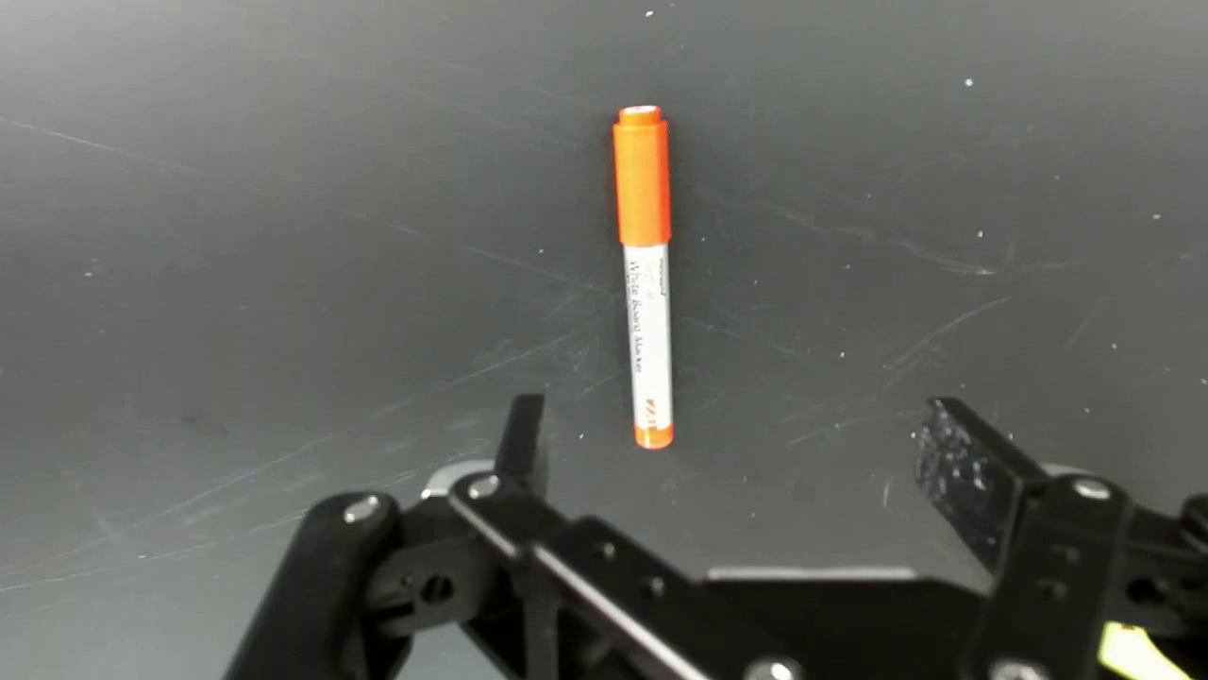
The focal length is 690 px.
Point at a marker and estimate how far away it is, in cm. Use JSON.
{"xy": [639, 130], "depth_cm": 24.5}
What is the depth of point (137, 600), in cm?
35.2
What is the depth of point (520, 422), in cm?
14.1
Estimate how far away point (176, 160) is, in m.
0.265
